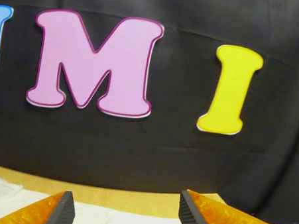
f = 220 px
Pixel x=268, y=97 or pixel x=112, y=54, farther from camera?
Options: pixel x=112, y=54 | pixel x=268, y=97

pixel x=268, y=97

Pixel x=201, y=182 or pixel x=57, y=151, farther from camera?
Options: pixel x=57, y=151 | pixel x=201, y=182

pixel x=201, y=182

Pixel x=87, y=164 or pixel x=12, y=30, farther from camera?
Options: pixel x=12, y=30 | pixel x=87, y=164

pixel x=87, y=164

